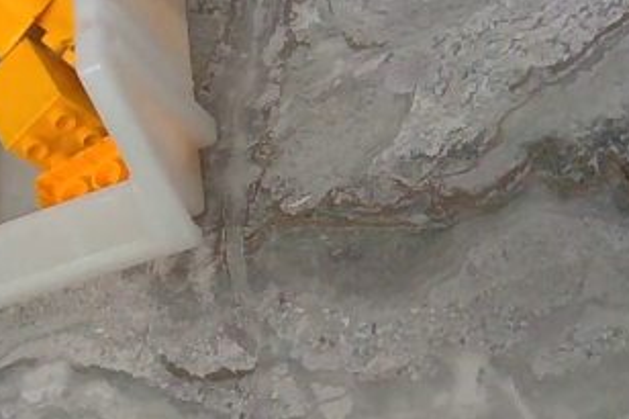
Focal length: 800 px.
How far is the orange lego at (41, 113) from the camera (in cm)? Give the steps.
Actual span ≈ 4.7 cm
Edges: (9, 54), (66, 158)
Span in the image = √((66 − 9)² + (158 − 54)²) = 119 px
Depth = focal length × actual span ÷ span in the image = 800 × 4.7 ÷ 119 = 31.6 cm
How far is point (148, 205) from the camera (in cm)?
26.4
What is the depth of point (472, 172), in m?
0.270
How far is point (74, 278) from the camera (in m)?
0.284
